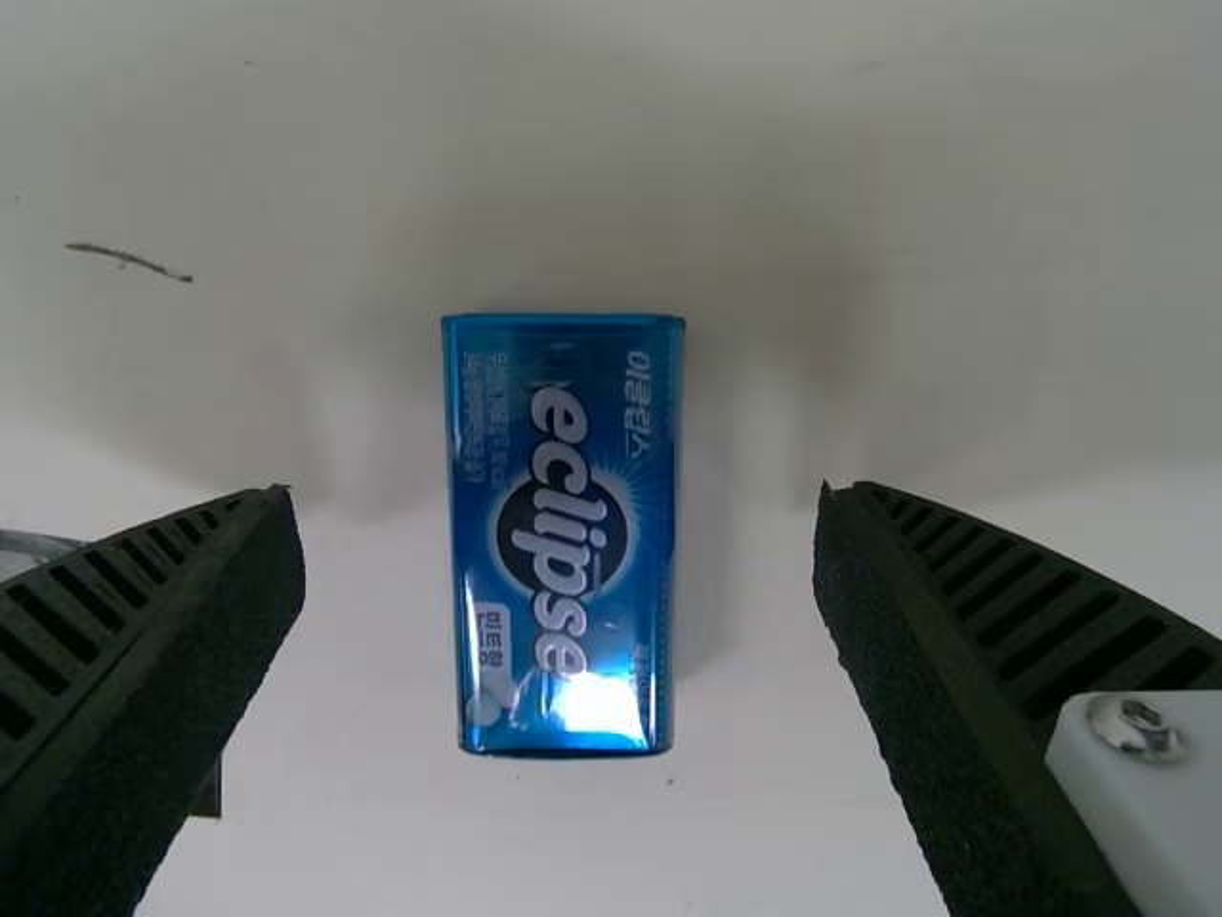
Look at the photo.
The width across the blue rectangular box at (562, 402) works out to 3.6 cm.
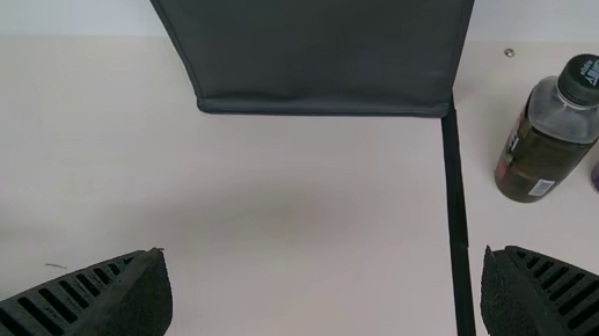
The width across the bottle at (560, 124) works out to 6.5 cm.
